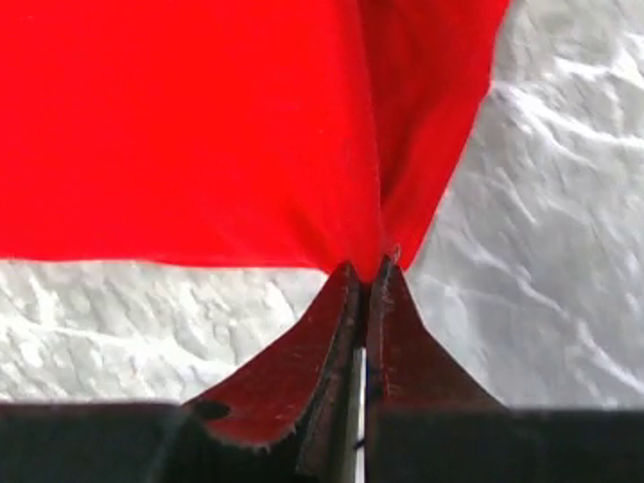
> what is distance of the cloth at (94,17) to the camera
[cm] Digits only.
17.2
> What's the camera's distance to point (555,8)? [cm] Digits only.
15.9
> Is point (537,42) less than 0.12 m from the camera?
No.
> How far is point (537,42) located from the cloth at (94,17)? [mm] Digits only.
107
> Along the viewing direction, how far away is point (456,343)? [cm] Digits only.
21.1
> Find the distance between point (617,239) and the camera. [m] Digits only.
0.184
